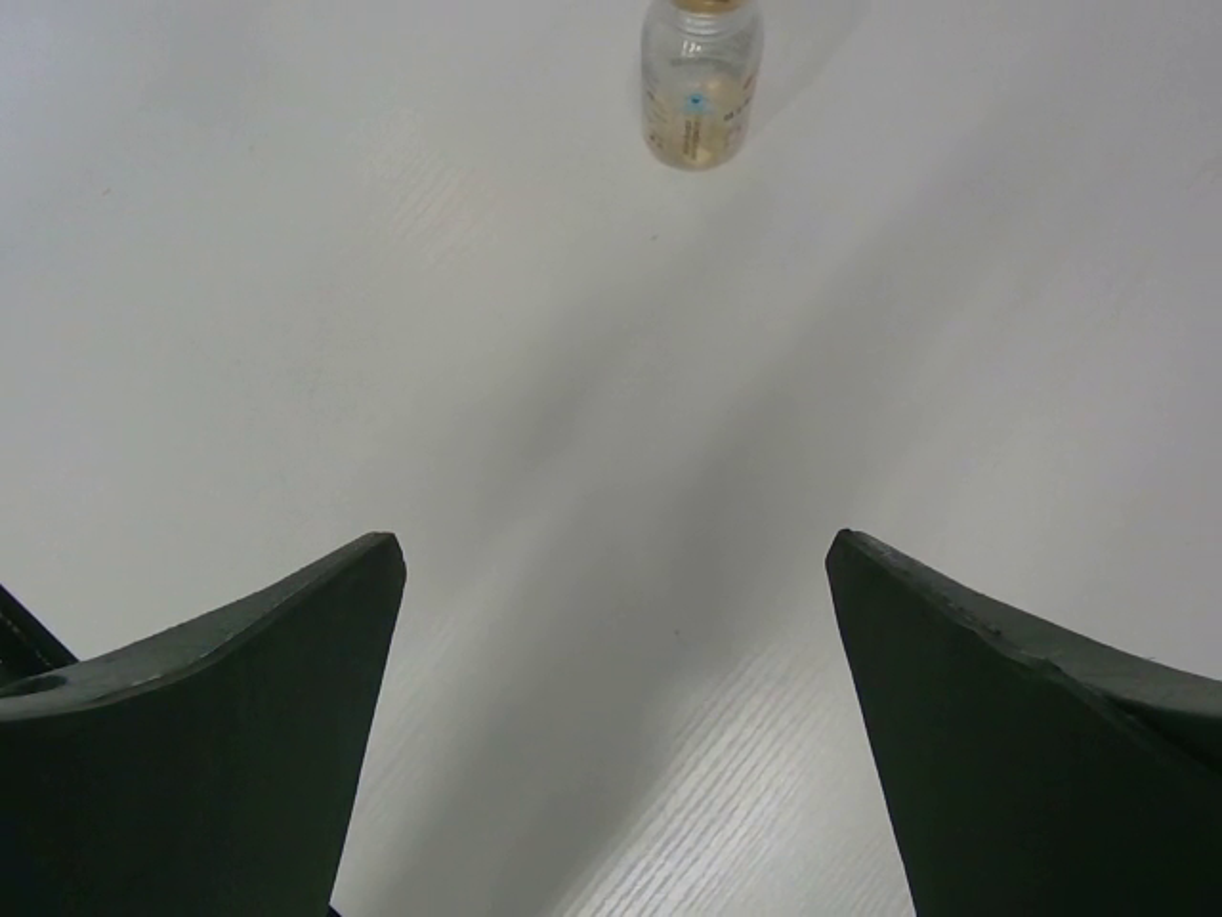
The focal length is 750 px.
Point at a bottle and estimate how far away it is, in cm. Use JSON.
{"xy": [701, 46], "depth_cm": 28.7}
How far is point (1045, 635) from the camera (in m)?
0.091
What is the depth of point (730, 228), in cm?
35.3
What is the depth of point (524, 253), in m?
0.355
